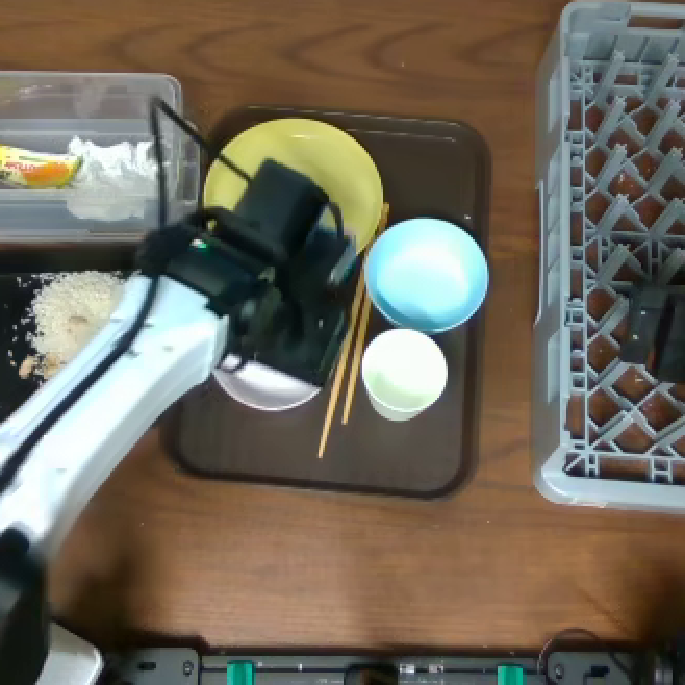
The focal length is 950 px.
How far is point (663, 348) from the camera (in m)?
0.69
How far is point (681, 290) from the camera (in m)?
0.69
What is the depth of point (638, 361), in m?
0.73
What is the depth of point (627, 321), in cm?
71.2
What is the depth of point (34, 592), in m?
0.42
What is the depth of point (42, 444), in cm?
46.2
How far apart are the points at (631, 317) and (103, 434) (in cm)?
41.6
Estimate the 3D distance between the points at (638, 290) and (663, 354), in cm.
5.0
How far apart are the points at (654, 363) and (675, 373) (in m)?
0.02
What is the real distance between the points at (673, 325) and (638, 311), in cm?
2.9
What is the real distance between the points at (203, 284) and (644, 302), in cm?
34.3
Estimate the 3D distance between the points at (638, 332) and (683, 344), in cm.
3.4
